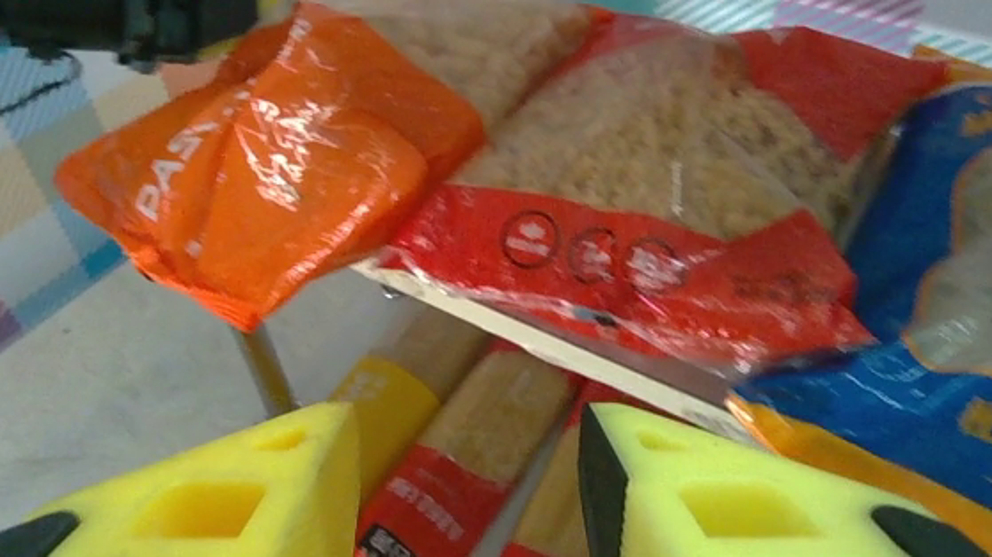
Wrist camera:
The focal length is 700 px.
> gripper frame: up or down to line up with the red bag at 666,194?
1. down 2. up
1
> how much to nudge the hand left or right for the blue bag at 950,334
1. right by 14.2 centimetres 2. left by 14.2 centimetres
1
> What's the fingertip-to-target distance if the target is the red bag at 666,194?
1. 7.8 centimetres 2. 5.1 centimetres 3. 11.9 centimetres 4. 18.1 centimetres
4
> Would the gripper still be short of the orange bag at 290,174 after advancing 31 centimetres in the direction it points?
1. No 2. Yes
1
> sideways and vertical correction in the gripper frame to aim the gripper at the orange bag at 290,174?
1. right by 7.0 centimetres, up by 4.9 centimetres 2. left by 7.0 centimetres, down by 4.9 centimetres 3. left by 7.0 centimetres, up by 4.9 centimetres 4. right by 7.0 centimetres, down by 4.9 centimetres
2
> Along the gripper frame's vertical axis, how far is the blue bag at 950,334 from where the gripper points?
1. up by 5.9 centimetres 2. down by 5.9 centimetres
2
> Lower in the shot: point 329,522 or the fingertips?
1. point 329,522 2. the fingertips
1
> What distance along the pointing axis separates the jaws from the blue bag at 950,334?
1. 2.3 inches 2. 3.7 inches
2
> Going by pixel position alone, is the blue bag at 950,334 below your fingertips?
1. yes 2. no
2
